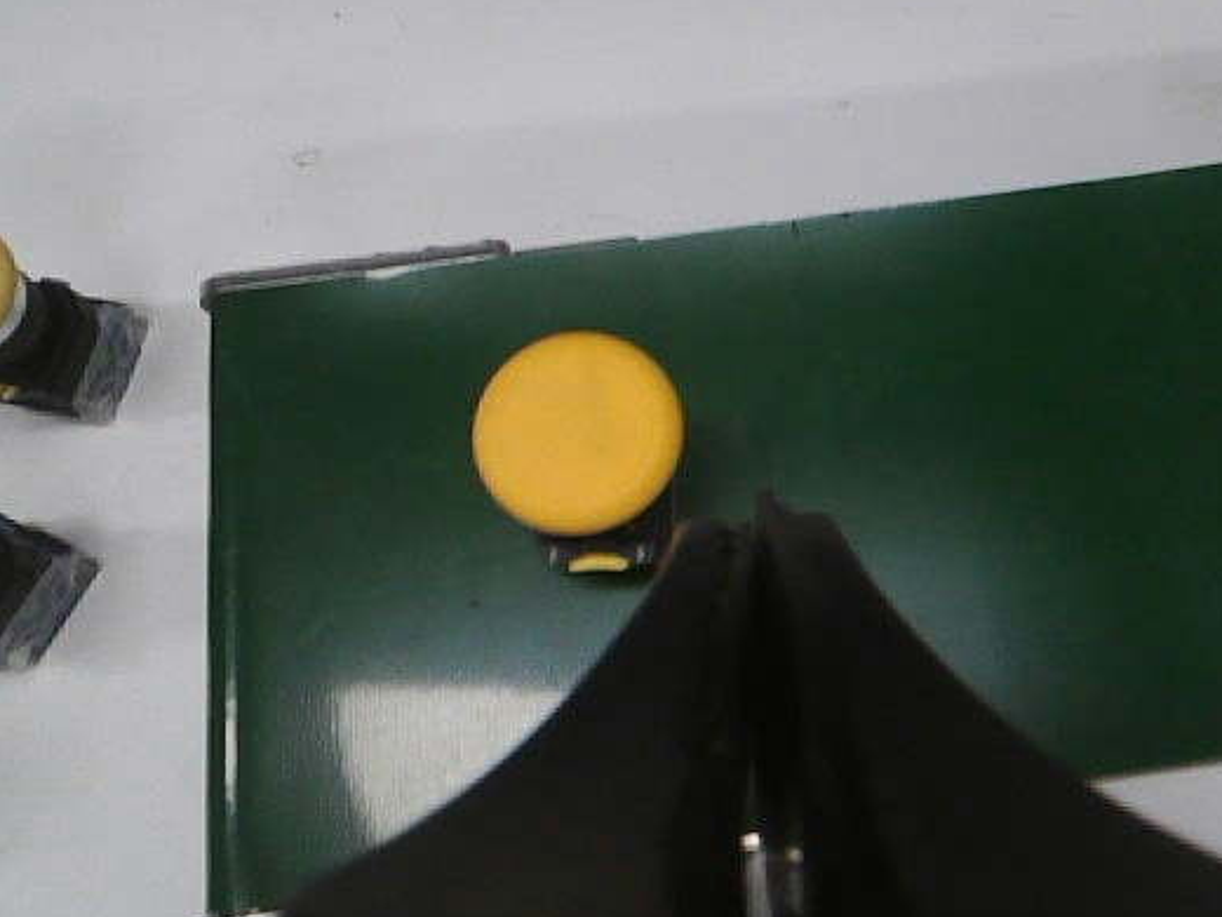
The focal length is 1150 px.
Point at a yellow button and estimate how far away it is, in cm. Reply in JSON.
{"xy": [576, 436], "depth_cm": 22.6}
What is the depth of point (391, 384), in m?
0.29
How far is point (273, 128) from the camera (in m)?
0.39
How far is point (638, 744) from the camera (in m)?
0.07
